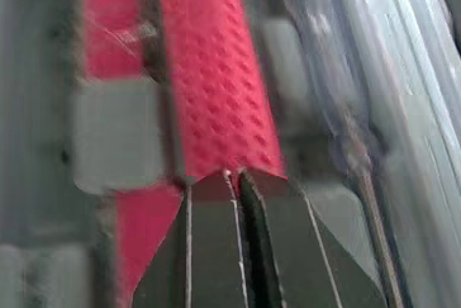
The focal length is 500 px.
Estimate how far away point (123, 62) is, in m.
0.14
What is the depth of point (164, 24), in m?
0.14
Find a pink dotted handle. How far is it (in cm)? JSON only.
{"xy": [224, 117], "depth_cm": 11.7}
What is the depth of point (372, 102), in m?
0.12
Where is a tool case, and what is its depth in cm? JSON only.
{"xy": [77, 152], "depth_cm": 12.6}
